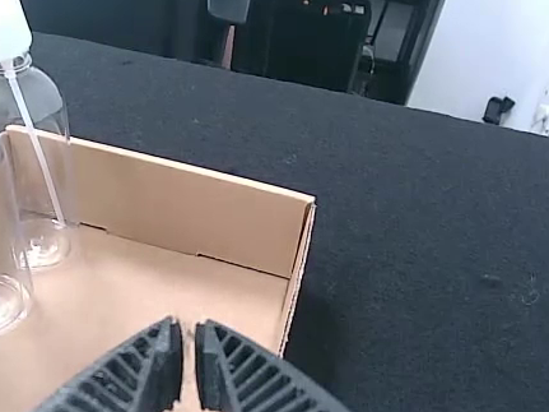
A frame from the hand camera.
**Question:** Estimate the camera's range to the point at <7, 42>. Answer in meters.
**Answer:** The depth is 0.203 m.

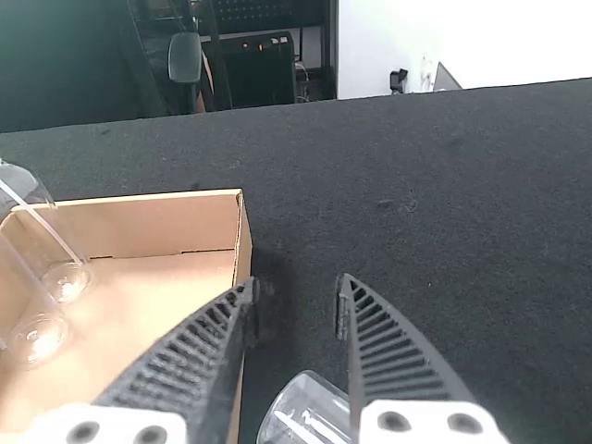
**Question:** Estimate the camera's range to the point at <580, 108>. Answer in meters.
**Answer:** The depth is 0.386 m.

